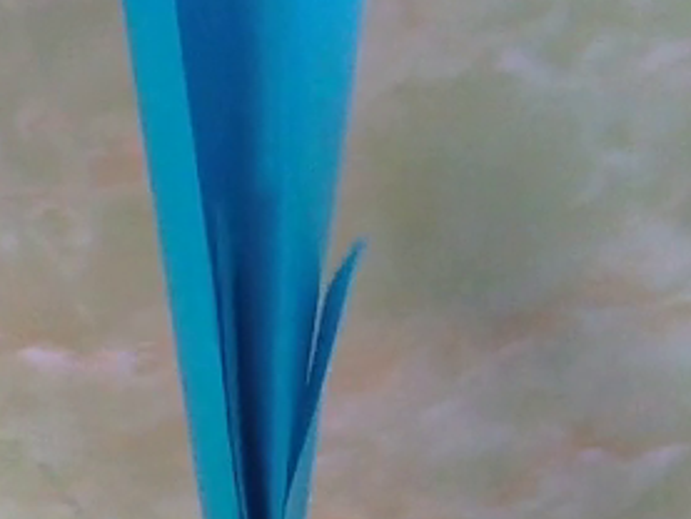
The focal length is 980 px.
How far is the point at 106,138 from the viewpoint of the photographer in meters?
0.274

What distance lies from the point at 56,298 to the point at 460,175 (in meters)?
0.112

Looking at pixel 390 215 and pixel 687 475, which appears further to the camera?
pixel 390 215

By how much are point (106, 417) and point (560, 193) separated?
0.126m

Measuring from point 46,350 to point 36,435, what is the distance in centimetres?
2.3

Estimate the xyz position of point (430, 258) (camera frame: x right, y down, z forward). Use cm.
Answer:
(2.0, 0.0, 24.2)

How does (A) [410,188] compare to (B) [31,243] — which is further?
(B) [31,243]

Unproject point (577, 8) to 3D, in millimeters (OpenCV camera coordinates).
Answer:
(56, -60, 255)

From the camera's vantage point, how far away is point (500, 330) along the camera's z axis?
233 mm

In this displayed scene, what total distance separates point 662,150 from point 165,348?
12.9cm

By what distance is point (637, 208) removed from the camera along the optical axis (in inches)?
9.26

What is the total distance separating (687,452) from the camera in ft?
0.705

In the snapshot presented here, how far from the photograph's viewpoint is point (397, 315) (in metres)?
0.239

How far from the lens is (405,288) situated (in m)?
0.241

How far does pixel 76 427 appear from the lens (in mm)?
248

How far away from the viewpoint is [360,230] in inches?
9.77

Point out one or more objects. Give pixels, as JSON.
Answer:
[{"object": "paper plane", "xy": [250, 168]}]

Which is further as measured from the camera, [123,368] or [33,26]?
[33,26]
